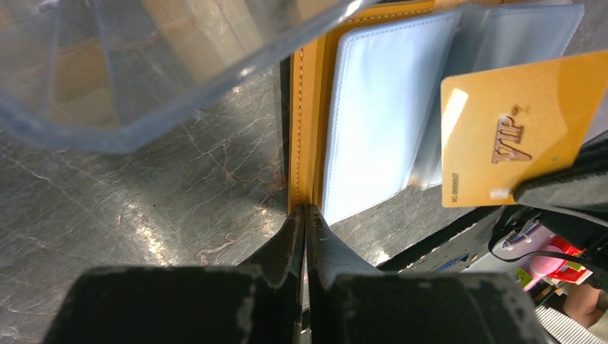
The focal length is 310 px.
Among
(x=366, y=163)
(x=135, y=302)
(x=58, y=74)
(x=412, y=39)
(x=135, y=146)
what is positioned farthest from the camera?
(x=366, y=163)

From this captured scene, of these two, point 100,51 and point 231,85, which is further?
point 231,85

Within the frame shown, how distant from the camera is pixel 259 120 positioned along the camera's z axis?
0.11 m

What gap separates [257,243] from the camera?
0.502 ft

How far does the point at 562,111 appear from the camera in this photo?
118mm

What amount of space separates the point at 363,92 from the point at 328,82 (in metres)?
0.02

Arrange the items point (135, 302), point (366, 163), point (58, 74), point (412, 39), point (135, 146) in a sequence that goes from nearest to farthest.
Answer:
point (135, 302)
point (58, 74)
point (135, 146)
point (412, 39)
point (366, 163)

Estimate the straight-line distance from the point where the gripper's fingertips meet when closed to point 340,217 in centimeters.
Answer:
2.3

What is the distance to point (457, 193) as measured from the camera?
0.522ft

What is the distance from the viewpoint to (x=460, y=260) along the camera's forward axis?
363 millimetres

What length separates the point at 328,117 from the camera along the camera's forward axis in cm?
11.9

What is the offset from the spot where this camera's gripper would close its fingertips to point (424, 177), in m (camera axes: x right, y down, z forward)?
(0.068, -0.016, 0.028)

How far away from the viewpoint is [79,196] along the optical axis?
0.09 meters

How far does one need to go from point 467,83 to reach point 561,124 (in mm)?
44

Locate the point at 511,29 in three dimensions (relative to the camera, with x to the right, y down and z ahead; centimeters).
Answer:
(8.4, -6.0, 12.8)

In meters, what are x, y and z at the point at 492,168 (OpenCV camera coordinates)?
(0.086, -0.002, 0.144)

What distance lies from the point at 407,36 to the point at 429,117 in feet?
0.17

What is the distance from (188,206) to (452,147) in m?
0.11

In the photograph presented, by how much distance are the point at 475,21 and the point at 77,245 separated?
0.548 feet

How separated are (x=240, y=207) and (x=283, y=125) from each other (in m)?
0.04

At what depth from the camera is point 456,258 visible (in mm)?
356

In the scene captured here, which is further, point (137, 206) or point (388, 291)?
point (137, 206)

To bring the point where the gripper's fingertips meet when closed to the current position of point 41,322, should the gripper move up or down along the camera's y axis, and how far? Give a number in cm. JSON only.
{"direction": "down", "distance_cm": 3.7}

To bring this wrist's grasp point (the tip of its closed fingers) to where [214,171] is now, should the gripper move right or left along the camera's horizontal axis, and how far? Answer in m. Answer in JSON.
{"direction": "left", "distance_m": 0.033}

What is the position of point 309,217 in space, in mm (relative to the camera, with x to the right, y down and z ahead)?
(0, 17, 124)

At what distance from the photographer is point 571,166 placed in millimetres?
137

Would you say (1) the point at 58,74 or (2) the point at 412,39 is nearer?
(1) the point at 58,74
